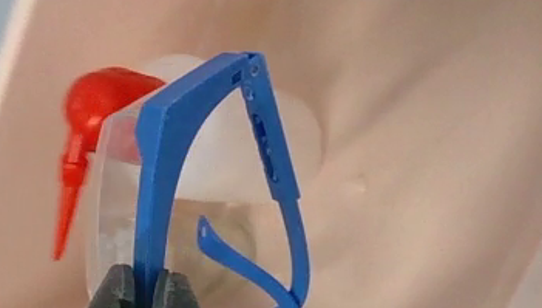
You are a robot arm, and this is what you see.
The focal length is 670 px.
From the camera's point of view, which is nearer: the surface at (399, 186) or the surface at (155, 206)?
Answer:
the surface at (155, 206)
Order the surface at (17, 84) and the surface at (193, 58) by distance to the camera: which is closest?
Answer:
the surface at (17, 84)
How far away from the viewer does the surface at (379, 299) sit? No need to be exact.
Answer:
13 in
